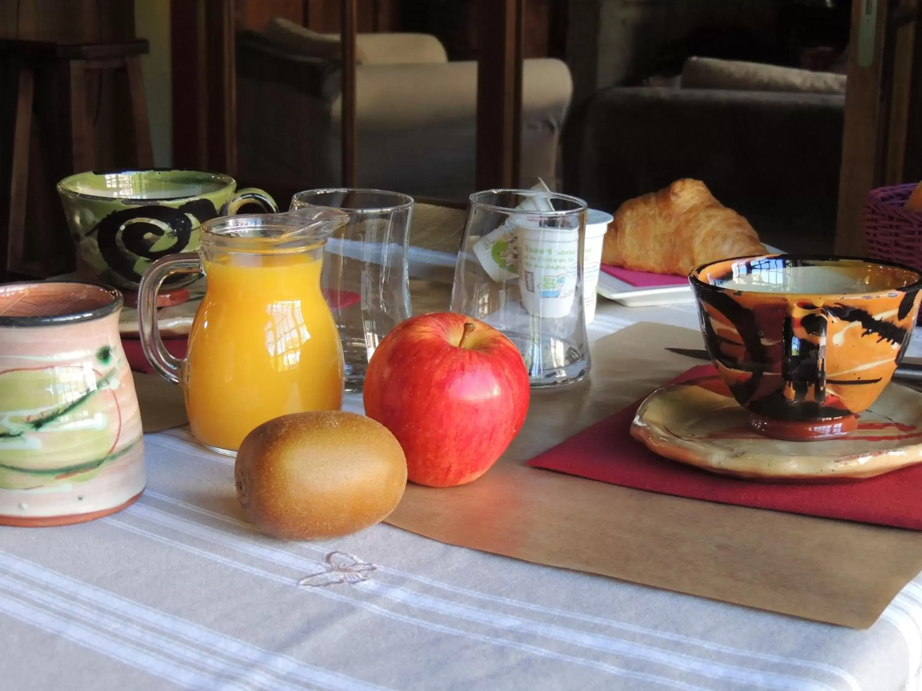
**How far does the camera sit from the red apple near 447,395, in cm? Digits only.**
77.7

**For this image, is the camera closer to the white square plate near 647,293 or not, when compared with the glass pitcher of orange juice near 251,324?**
No

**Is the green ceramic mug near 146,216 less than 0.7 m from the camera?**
No

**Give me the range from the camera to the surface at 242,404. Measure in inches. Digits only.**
31.6

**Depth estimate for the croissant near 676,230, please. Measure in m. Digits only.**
1.161

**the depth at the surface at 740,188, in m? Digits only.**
1.536

